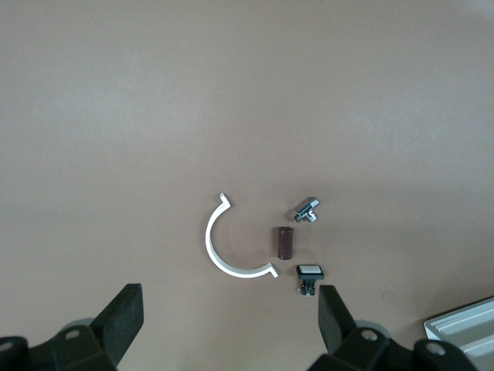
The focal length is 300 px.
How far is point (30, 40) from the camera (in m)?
0.534
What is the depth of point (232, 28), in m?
0.546
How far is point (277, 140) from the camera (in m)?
0.582
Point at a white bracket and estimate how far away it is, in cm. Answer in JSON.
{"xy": [242, 273], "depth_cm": 60.3}
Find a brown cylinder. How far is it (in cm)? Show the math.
Pixel: (285, 232)
Edges: (284, 259), (286, 227)
Size in pixels = sqrt((286 - 284)^2 + (259 - 227)^2) = 32 px
Physical size: about 6.4 cm
Depth = focal length * physical size / size in pixels = 300 * 6.4 / 32 = 60.0 cm
